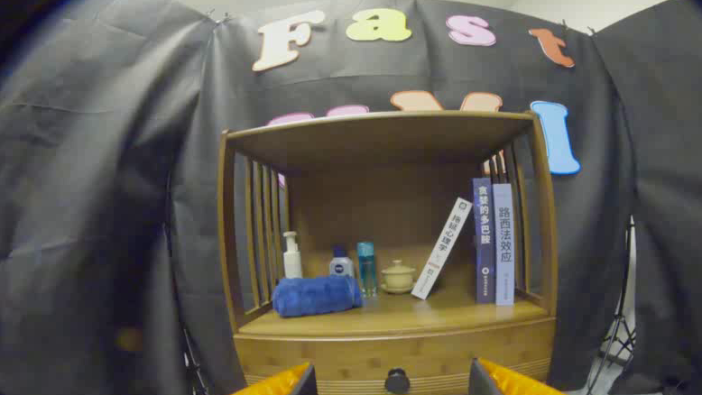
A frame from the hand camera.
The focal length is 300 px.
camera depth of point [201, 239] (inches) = 31.3
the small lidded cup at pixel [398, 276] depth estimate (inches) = 25.4
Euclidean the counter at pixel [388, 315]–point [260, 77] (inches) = 37.8
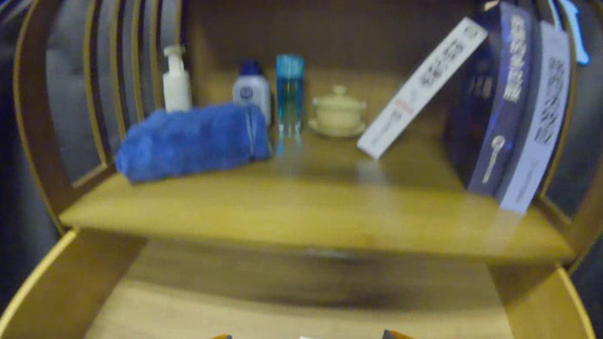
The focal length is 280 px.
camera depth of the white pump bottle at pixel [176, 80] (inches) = 15.6
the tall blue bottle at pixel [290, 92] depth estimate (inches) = 16.0
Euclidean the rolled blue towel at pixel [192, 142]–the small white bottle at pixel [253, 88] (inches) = 7.5
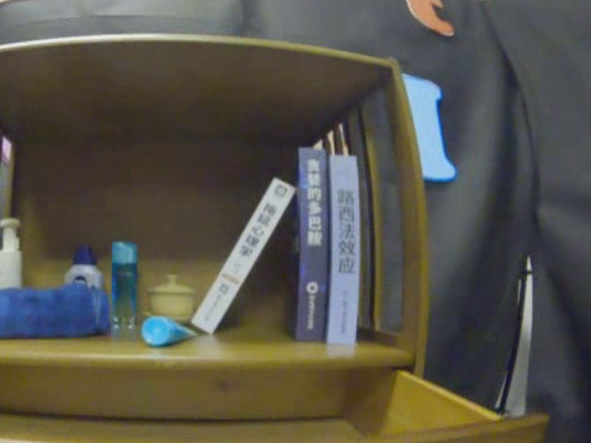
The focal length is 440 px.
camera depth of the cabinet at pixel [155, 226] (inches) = 28.2
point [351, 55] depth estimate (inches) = 20.0
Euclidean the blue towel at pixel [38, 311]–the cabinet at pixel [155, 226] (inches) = 12.8
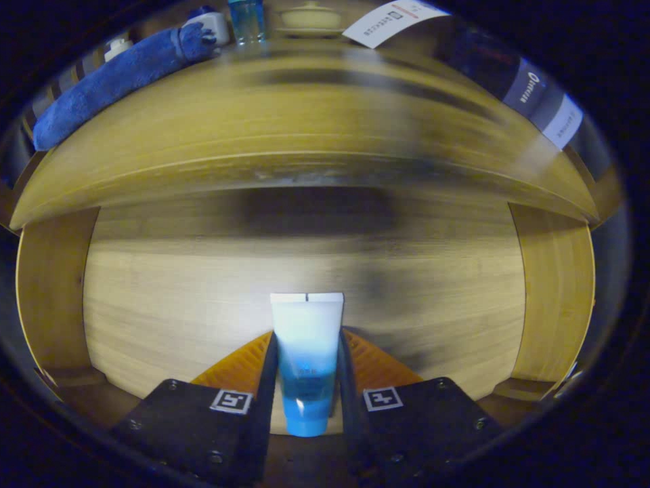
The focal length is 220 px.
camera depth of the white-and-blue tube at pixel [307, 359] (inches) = 4.4
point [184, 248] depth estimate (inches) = 5.7
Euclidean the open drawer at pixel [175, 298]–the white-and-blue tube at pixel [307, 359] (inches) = 4.2
